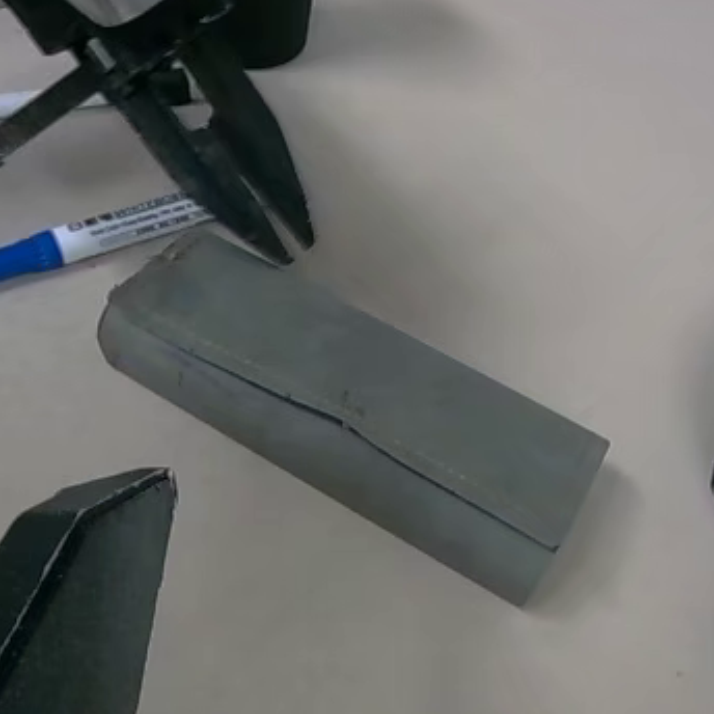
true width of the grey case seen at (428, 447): 5.2 centimetres
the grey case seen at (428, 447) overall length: 14.5 centimetres
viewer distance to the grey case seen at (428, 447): 22.2 centimetres
